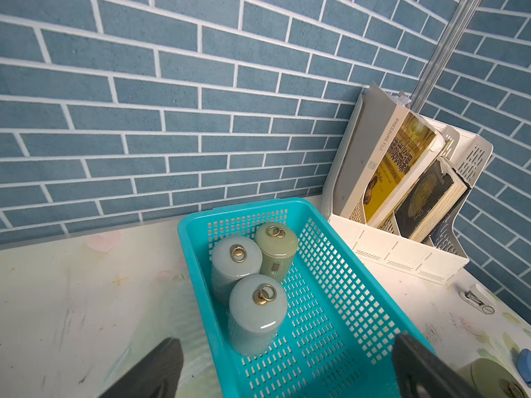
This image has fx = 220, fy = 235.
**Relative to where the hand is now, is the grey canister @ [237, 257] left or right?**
Left.

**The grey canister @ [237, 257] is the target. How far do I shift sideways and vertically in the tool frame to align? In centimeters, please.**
7.5 cm left, then 12.3 cm down.

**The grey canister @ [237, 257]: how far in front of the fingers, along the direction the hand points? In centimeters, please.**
21.4 cm.

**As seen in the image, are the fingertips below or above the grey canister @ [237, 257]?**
Below.

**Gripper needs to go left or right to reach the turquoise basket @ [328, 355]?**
Right.

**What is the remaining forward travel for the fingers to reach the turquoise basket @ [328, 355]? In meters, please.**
0.164 m.

